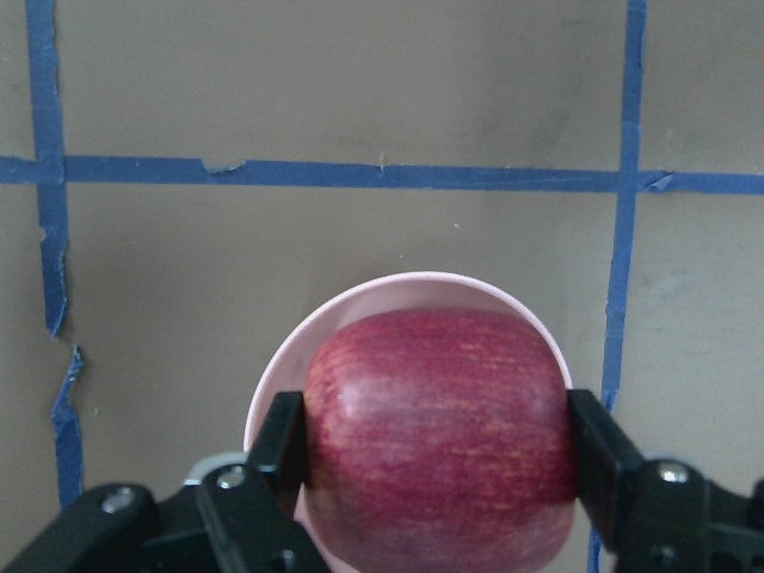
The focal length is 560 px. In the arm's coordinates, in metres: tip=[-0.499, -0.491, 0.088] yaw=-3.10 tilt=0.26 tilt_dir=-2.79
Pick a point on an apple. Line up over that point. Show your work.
Apple: pixel (438, 423)
Where the gripper would land: (431, 419)
Gap right in the picture: about -0.007 m
Gap up in the picture: about 0.009 m
Picture right, in the arm's axes = (cos(yaw), sin(yaw)) = (cos(-3.10), sin(-3.10)) = (-0.999, -0.042)
Picture up, in the arm's axes = (-sin(yaw), cos(yaw)) = (0.042, -0.999)
Move = gap right * picture right + gap up * picture up = -0.007 * (-0.999, -0.042) + 0.009 * (0.042, -0.999) = (0.007, -0.009) m
Target = tip + move = (-0.499, -0.491) + (0.007, -0.009) = (-0.492, -0.500) m
Distance to move = sqrt(0.007^2 + (-0.009)^2) = 0.011 m
Already lined up (within 0.02 m)? 0.011 < 0.02, so yes
